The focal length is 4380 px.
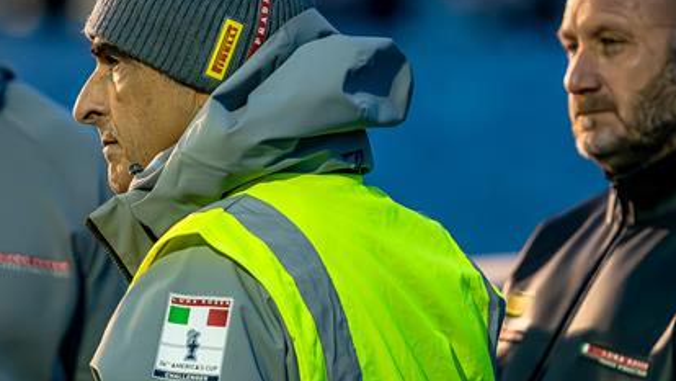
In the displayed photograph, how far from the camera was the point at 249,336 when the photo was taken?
511 cm

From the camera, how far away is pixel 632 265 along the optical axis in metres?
7.81

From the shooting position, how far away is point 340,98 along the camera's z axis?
214 inches

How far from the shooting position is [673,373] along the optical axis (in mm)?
7379

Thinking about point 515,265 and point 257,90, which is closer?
point 257,90

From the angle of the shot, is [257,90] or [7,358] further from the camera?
[7,358]

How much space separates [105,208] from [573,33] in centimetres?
264

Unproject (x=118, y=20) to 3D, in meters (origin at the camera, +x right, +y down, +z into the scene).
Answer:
(-0.28, -0.22, 5.64)

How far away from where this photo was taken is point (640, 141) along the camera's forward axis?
7.99m

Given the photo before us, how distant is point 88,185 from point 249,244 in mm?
3375

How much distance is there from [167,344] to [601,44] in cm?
312

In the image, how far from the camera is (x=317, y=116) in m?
5.41

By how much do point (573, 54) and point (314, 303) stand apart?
124 inches

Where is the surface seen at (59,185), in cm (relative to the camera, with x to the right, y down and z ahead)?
(-54, -1, 846)

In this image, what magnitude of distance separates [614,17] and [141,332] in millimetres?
3024

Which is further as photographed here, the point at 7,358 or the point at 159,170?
the point at 7,358

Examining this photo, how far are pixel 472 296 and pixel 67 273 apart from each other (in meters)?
2.70

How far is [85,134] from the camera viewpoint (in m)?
8.63

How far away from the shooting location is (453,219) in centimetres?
3998

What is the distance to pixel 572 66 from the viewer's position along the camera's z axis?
26.9ft

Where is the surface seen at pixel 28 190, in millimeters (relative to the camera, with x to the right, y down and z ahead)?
(-594, 0, 8409)
